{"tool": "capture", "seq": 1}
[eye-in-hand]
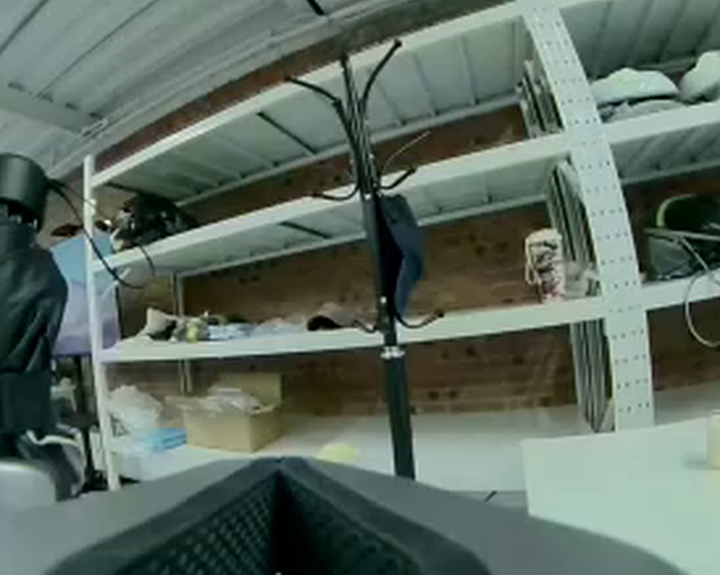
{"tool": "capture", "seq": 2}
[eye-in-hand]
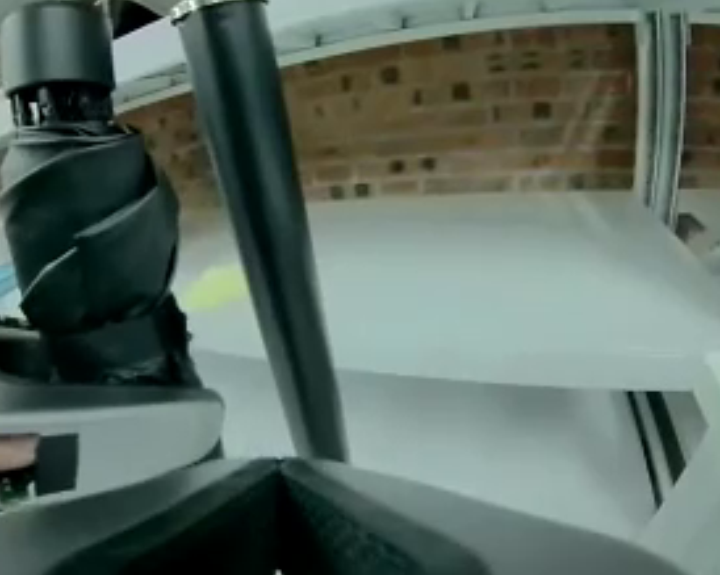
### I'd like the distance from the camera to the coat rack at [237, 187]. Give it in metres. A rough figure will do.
0.2 m

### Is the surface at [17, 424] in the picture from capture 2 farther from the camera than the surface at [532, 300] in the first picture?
No

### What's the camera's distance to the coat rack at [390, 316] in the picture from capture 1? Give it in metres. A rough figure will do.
0.9 m

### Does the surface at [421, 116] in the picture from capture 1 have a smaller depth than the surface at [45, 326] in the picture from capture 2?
No

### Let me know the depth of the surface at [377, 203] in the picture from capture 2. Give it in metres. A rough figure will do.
1.0 m

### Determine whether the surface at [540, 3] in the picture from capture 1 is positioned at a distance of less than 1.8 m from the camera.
Yes

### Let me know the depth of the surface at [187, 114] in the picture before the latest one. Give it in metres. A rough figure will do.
2.2 m

